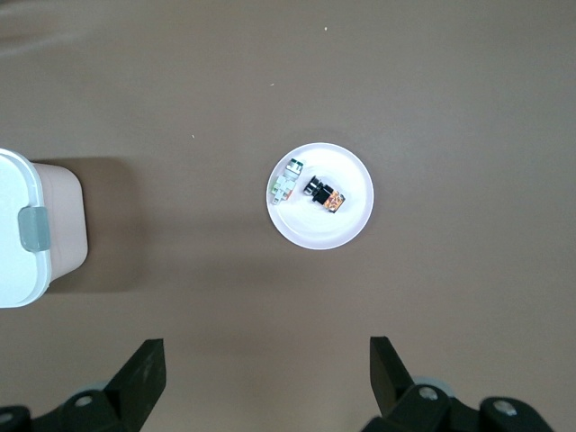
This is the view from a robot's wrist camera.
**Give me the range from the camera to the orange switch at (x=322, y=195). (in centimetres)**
59.5 centimetres.

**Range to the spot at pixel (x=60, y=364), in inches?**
27.4 inches.

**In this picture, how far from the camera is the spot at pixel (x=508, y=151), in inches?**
23.0 inches.

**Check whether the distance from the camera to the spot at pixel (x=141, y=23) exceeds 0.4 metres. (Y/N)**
Y.

